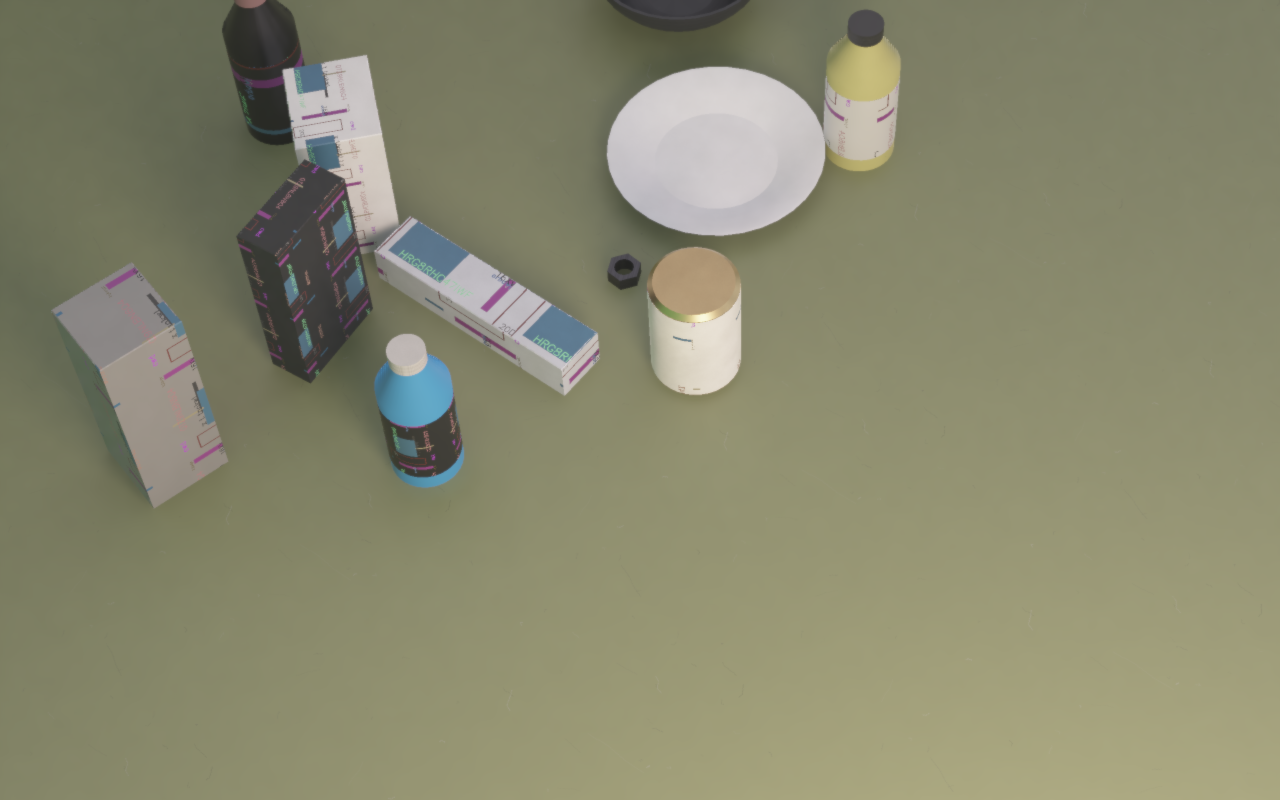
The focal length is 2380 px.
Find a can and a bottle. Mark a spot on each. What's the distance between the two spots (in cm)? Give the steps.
Can: pixel (694, 320), depth ≈ 185.7 cm
Bottle: pixel (861, 95), depth ≈ 198.9 cm
Gap across the image ≈ 24.0 cm
Depth gap = 198.9 - 185.7 = 13.2 cm
Total distance = sqrt(gap across the image^2 + depth gap^2) = sqrt(24.0^2 + 13.2^2) = 27.4 cm
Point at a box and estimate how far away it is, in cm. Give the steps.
Position in the image: (345, 139)
Edges: (314, 163), (384, 150)
Size in pixels = sqrt((384 - 314)^2 + (163 - 150)^2) = 71 px
Physical size ≈ 5.8 cm
Depth = focal length * physical size / size in pixels = 2380 * 5.8 / 71 = 194.4 cm
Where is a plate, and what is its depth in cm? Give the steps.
Position in the image: (716, 151)
Edges: (607, 151), (824, 151)
Size in pixels = 824 - 607 = 217 px
Physical size ≈ 18.8 cm
Depth = focal length * physical size / size in pixels = 2380 * 18.8 / 217 = 206.2 cm
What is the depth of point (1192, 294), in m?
1.986
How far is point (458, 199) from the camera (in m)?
2.070
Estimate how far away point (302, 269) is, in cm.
186.7
